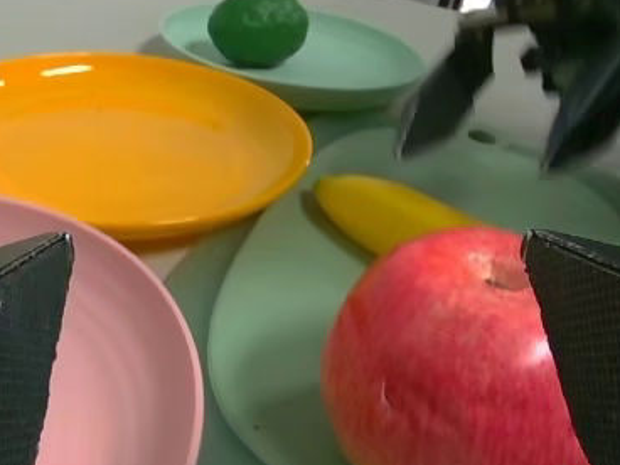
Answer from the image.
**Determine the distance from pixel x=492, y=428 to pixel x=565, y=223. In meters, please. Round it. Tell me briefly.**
It's about 0.21 m.

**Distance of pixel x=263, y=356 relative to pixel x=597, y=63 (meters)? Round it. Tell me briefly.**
About 0.16 m apart.

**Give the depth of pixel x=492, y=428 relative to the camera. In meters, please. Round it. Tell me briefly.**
Roughly 0.15 m.

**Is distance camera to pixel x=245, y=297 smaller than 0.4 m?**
Yes

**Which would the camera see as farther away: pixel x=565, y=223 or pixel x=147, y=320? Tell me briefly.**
Pixel x=565, y=223 lies farther out.

